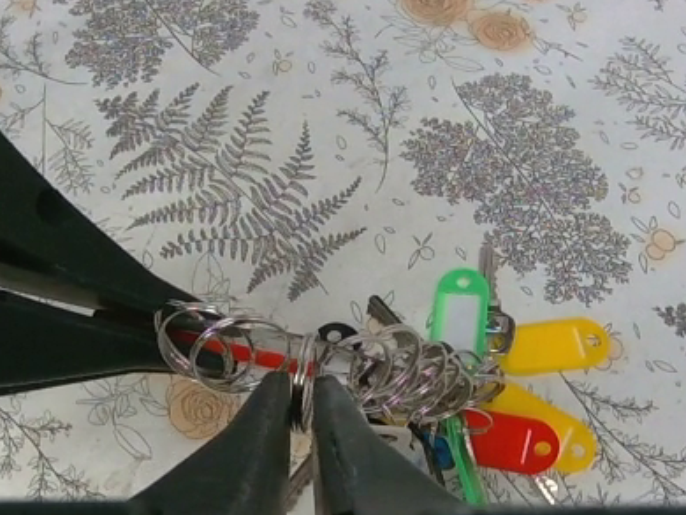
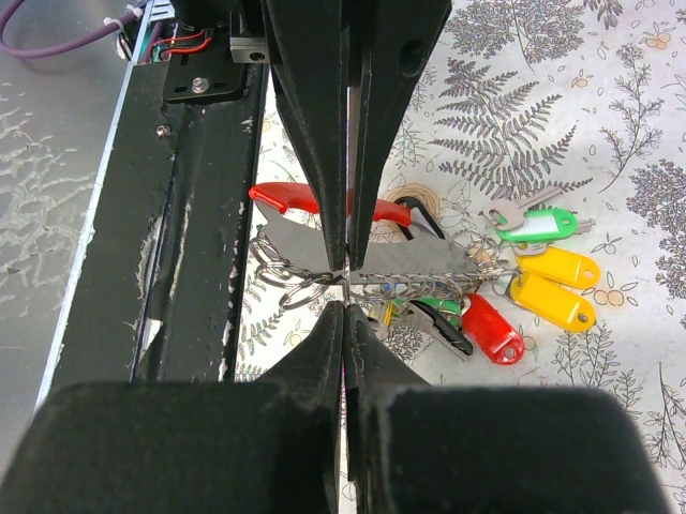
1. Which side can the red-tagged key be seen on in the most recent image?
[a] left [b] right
[b] right
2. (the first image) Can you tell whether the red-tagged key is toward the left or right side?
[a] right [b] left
[a] right
